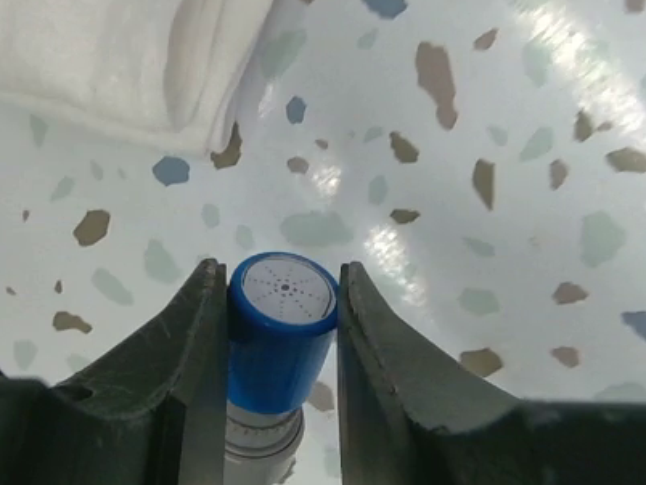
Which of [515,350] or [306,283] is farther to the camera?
[515,350]

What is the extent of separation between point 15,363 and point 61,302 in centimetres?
4.4

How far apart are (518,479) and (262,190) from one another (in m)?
0.212

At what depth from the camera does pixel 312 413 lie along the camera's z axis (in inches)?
10.54

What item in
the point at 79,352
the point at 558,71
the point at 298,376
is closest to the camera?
the point at 298,376

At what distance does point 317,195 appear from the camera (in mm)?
241

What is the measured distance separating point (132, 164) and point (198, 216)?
34 mm

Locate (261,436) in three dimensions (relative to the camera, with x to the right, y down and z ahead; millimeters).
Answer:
(-15, 48, 158)

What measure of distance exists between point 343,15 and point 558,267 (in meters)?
0.119

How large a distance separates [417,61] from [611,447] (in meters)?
0.202

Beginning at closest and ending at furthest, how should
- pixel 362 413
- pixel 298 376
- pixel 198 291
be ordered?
pixel 362 413, pixel 198 291, pixel 298 376

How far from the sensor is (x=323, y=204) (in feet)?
0.792

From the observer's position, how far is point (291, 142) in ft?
0.777

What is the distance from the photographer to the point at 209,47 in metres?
0.209

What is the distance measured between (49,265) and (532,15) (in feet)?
0.716

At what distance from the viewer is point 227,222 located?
25.1 cm

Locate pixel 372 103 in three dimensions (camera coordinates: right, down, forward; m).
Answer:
(0.018, -0.050, 0.227)

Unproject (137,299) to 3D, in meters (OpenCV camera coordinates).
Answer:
(-0.079, 0.024, 0.269)

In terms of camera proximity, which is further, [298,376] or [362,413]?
[298,376]

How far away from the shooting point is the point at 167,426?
0.068 m

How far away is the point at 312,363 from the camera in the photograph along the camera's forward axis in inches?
5.72

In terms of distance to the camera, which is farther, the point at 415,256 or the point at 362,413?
the point at 415,256

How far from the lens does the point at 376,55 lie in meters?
0.222
